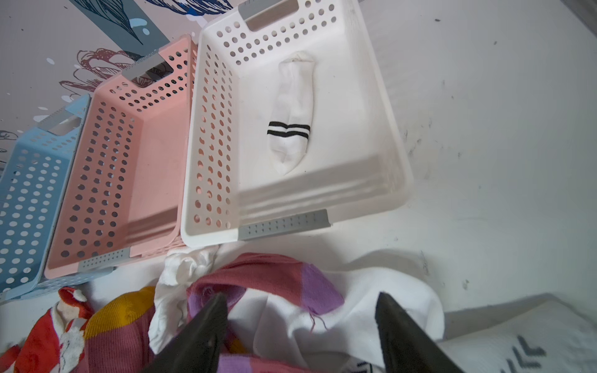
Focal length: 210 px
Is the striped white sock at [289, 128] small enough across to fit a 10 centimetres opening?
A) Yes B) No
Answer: A
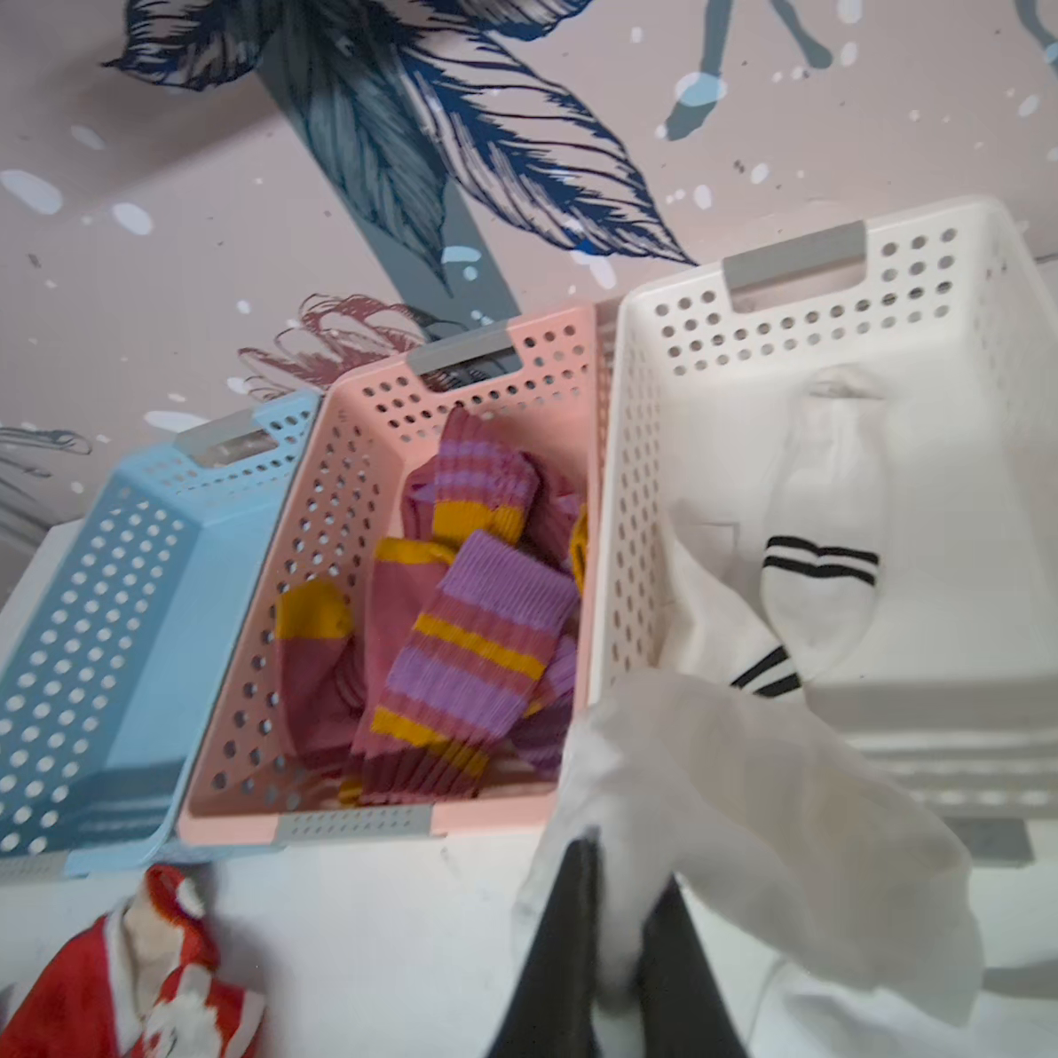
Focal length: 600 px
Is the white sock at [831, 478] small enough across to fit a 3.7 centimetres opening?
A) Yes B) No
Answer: B
